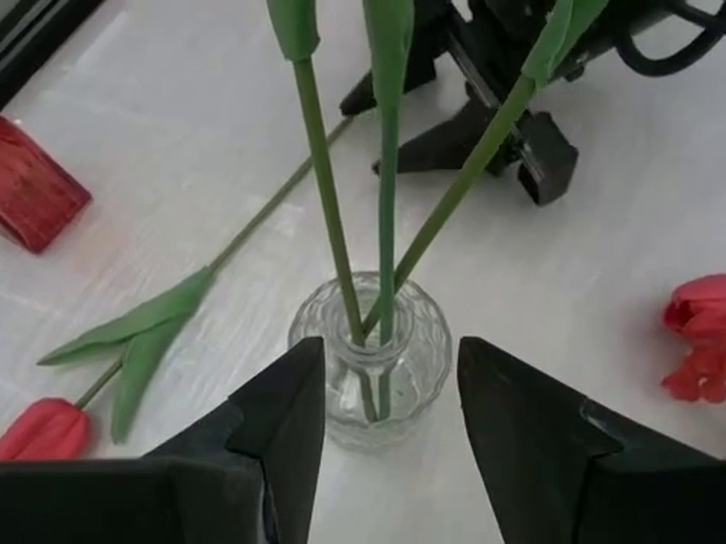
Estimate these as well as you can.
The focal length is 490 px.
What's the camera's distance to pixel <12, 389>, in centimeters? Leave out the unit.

25.4

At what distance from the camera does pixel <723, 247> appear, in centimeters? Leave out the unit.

29.6

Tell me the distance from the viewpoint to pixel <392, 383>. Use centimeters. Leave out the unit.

16.8

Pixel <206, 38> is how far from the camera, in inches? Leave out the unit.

15.1

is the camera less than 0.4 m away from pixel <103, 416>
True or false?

true

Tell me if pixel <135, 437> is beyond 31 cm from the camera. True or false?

false

